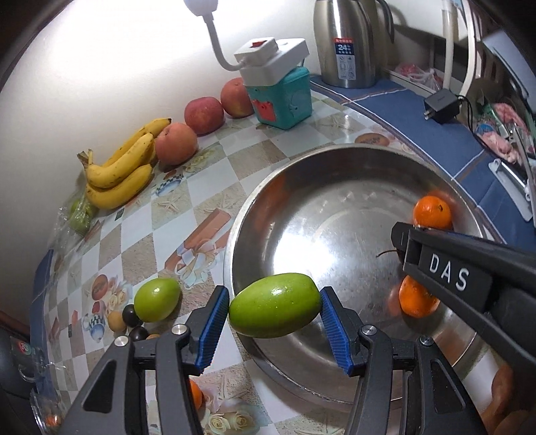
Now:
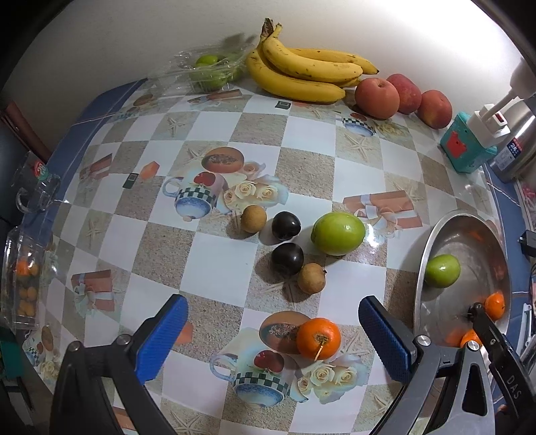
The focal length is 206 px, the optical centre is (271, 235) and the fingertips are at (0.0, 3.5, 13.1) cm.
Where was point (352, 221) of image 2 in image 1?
[159, 282]
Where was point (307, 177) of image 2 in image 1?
[140, 265]
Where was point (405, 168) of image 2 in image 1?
[215, 185]
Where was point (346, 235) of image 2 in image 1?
[156, 297]
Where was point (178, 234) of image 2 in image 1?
[98, 353]
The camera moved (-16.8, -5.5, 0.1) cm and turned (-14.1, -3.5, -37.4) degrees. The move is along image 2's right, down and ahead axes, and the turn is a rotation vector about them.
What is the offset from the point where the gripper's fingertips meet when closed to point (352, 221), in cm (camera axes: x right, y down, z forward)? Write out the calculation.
Same point in image 1: (159, 282)
Lens distortion: too large to triangulate
Depth by eye ≈ 16.9 cm
Right of the camera ≈ 7.0 cm
Down from the camera ≈ -1.3 cm
From the fingertips = (right, down, depth) − fingertips = (7.0, -1.3, 16.9) − (0.0, 3.5, 13.1) = (7.0, -4.8, 3.8) cm
Between the fingers? no
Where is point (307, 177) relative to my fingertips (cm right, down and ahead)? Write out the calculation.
Same point in image 1: (140, 265)
Lens distortion: too large to triangulate
Depth by eye ≈ 22.1 cm
Right of the camera ≈ 4.0 cm
Down from the camera ≈ -6.5 cm
From the fingertips = (right, down, depth) − fingertips = (4.0, -6.5, 22.1) − (0.0, 3.5, 13.1) = (4.0, -10.0, 9.0) cm
Between the fingers? no
